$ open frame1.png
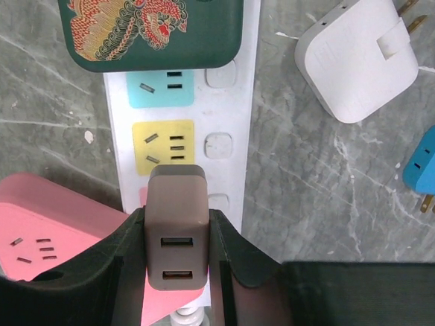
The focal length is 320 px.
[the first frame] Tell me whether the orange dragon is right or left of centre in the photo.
Left
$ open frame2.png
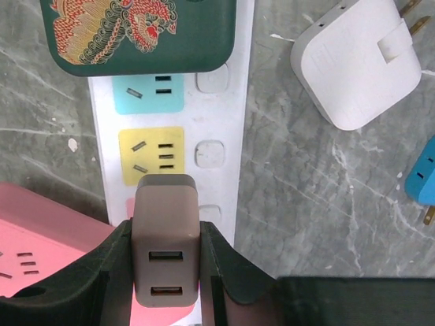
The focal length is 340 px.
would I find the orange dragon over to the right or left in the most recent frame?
Left
